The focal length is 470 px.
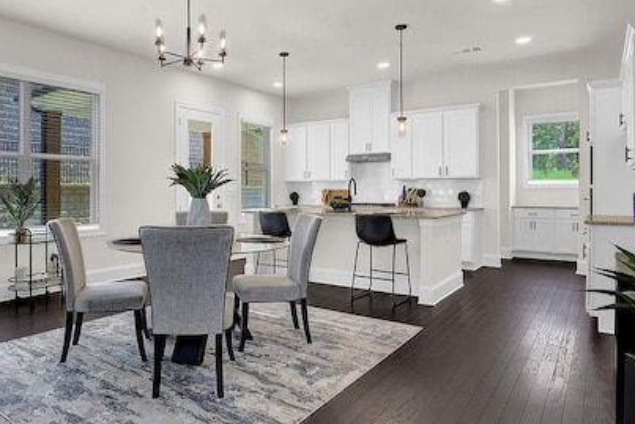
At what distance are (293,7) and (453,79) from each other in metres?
3.72

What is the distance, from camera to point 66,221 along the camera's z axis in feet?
9.90

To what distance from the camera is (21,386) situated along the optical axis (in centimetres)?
257

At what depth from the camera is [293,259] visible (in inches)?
142

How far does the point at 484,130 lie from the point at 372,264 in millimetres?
3122

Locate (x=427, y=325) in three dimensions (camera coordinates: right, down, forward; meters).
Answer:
(0.92, 0.97, 4.23)

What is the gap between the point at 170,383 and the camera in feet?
8.94

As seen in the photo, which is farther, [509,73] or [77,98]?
[509,73]

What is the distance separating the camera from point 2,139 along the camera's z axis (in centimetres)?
448

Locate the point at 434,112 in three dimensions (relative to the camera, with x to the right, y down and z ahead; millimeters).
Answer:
(1738, -1534, 7444)

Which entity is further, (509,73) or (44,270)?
(509,73)

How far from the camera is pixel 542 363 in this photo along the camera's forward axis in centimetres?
340

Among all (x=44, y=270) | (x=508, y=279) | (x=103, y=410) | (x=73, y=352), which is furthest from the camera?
(x=508, y=279)

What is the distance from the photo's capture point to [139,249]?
2.86m

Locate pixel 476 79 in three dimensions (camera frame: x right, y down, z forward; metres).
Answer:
(2.32, -1.98, 7.31)

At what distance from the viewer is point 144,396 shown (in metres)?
2.54

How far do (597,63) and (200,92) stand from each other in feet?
17.8

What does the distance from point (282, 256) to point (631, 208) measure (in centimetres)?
369

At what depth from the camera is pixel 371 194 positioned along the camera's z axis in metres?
8.29

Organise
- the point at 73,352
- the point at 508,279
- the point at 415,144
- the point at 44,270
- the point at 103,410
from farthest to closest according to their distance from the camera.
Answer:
the point at 415,144 → the point at 508,279 → the point at 44,270 → the point at 73,352 → the point at 103,410

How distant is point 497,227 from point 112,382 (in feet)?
19.9

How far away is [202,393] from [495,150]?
19.4ft

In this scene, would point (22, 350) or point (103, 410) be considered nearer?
point (103, 410)
